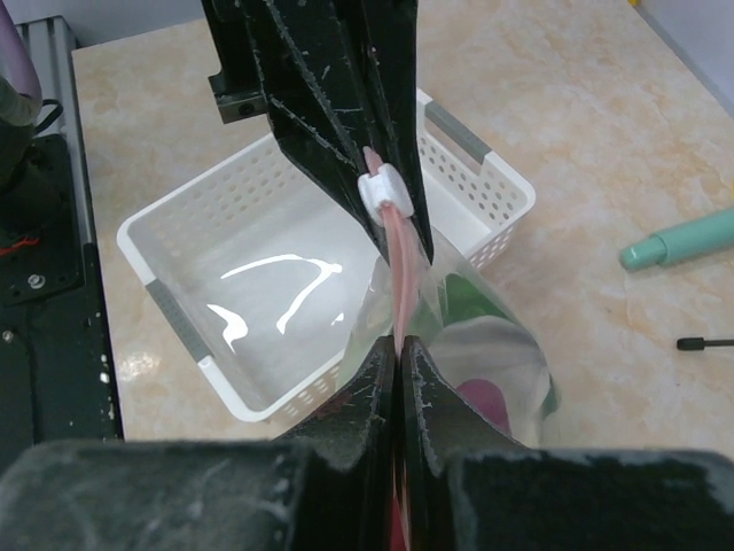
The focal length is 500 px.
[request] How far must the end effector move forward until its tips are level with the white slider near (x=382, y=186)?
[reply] About 3.2 cm along the axis.
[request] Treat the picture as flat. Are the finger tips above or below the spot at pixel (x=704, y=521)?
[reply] In the picture, the finger tips are above the spot at pixel (x=704, y=521).
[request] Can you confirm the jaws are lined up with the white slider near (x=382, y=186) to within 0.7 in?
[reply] no
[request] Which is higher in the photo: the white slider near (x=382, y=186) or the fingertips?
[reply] The white slider near (x=382, y=186) is higher in the photo.
